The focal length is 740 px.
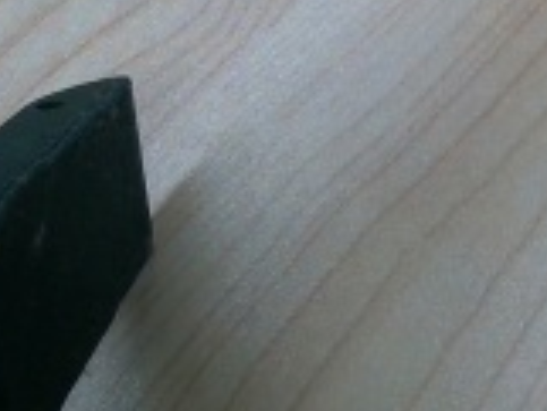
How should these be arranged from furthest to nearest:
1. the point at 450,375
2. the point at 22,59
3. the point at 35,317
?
the point at 22,59 > the point at 450,375 > the point at 35,317

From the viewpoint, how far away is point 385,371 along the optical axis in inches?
3.68

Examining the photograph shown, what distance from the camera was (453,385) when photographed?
0.300ft

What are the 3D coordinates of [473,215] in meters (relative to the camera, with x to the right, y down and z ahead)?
(0.027, 0.001, 0.098)

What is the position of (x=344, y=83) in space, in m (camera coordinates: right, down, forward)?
(0.011, -0.018, 0.107)

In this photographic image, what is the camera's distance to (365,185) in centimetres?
10.2

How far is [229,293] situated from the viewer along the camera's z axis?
0.100 m

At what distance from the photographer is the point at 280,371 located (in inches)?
3.76

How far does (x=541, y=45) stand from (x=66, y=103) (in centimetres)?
6.7

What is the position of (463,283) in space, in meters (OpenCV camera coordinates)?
(0.025, 0.010, 0.095)

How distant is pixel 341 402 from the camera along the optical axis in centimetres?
9.3

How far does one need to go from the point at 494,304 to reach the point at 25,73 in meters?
0.076

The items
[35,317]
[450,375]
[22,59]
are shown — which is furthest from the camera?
[22,59]

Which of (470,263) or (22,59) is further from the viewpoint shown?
(22,59)

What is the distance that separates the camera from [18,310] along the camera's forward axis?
0.215 feet

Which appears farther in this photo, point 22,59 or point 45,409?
point 22,59

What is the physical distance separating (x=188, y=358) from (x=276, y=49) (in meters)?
0.046

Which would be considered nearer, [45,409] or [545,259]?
[45,409]

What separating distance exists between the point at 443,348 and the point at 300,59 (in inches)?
1.84

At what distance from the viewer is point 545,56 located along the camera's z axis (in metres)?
0.104

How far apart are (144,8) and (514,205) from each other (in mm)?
64

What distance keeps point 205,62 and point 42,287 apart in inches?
2.06

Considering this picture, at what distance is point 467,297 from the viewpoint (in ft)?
0.311
